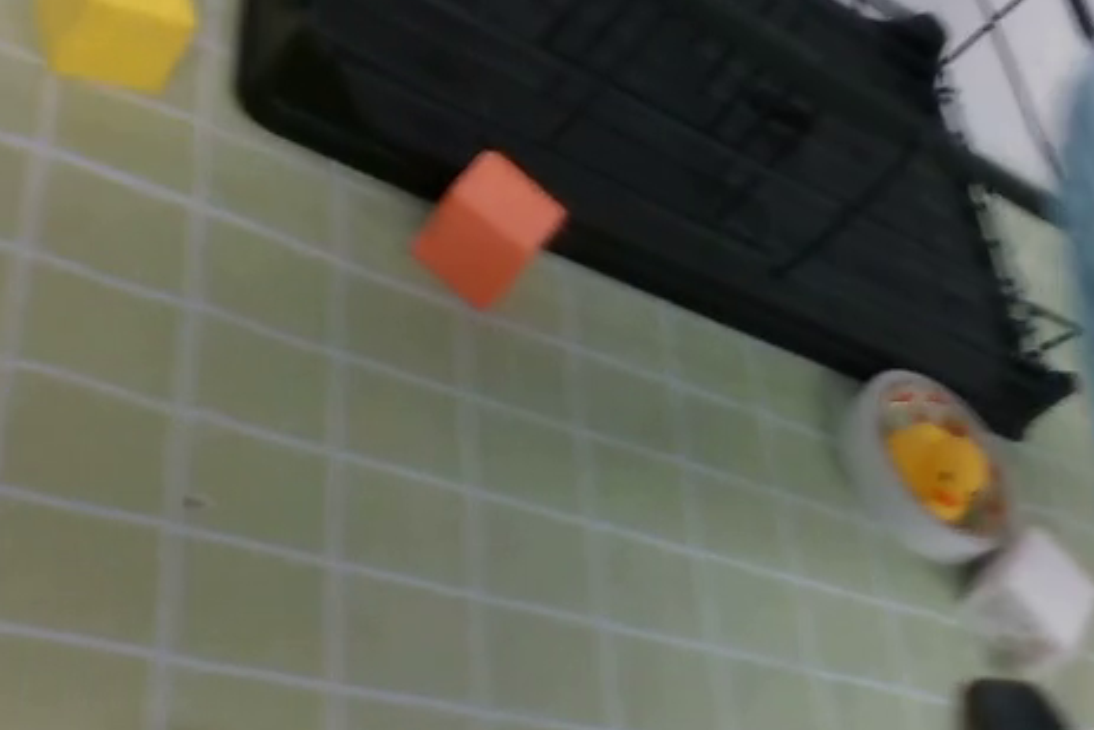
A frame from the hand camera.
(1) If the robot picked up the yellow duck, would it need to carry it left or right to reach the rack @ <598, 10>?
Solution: Left
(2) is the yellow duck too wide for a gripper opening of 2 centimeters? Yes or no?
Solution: Yes
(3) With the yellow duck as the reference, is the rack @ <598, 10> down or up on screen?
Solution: Up
